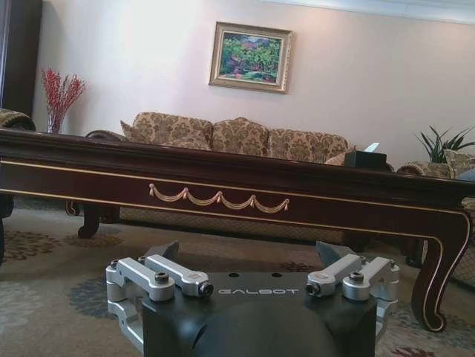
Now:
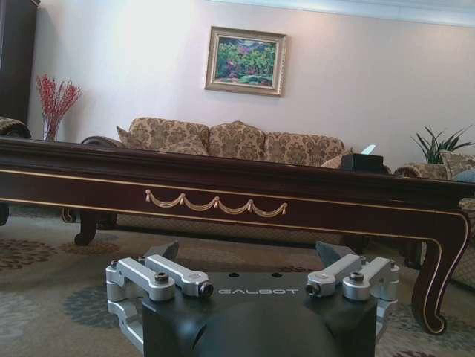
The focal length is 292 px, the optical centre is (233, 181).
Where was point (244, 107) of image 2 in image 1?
[248, 103]
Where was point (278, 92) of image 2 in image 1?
[282, 89]
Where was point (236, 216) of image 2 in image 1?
[238, 211]
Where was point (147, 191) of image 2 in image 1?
[151, 185]
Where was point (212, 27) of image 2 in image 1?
[217, 23]
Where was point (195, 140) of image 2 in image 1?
[198, 135]
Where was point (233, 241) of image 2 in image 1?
[235, 237]
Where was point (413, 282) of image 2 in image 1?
[414, 280]
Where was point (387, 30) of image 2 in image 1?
[393, 27]
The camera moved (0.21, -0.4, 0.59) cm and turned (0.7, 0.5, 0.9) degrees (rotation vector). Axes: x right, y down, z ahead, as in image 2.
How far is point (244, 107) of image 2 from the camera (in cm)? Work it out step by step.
Same point in image 1: (248, 103)
Lens distortion: small
Corrected for the turn = (248, 103) rotated by (-0.7, -0.5, -0.9) degrees = (244, 107)
Disparity in x = 244 - 244 = 0 px, too small to triangulate
Depth ≈ 304.7 cm
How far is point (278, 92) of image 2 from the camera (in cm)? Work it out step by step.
Same point in image 1: (282, 89)
Lens distortion: small
Corrected for the turn = (282, 89) rotated by (-0.7, -0.5, -0.9) degrees = (278, 92)
Disparity in x = 278 - 278 = 0 px, too small to triangulate
Depth ≈ 303.1 cm
